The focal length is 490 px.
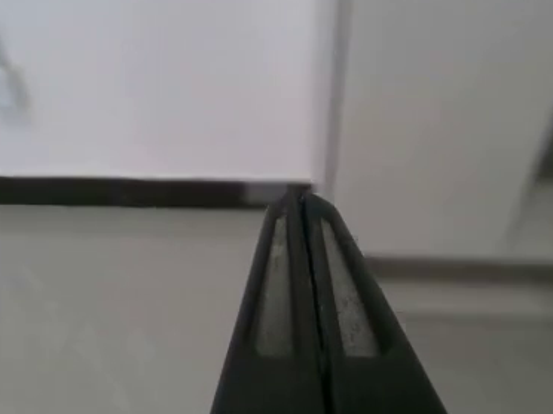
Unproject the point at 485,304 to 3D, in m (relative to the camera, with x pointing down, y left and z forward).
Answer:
(0.146, -0.308, 0.723)

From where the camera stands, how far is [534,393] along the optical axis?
0.637 meters

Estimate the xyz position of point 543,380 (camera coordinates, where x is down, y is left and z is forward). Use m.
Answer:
(0.235, -0.358, 0.652)

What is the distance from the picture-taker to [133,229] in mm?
850

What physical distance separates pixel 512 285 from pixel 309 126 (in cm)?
39.8

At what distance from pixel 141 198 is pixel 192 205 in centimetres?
9.2

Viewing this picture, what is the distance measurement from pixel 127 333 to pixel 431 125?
50.1 cm

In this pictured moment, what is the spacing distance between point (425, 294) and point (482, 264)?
109mm

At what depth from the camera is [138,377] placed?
0.643m

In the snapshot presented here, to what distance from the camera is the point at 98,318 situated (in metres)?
0.717

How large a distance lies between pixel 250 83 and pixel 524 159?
40.3 cm

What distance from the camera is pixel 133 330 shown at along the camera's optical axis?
702mm

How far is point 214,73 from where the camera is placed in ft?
2.460

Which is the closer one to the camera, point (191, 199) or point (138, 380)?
point (138, 380)

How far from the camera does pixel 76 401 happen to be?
616mm

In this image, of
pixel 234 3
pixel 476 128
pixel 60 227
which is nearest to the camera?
pixel 476 128

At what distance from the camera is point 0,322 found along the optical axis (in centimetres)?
70.9

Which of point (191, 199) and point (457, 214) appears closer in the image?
point (457, 214)

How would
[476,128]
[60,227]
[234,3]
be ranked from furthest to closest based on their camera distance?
[60,227] → [234,3] → [476,128]

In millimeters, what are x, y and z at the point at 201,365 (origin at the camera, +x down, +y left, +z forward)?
(220, 106, 659)

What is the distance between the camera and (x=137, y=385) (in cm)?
63.5

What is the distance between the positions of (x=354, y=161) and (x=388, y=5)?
0.543 ft
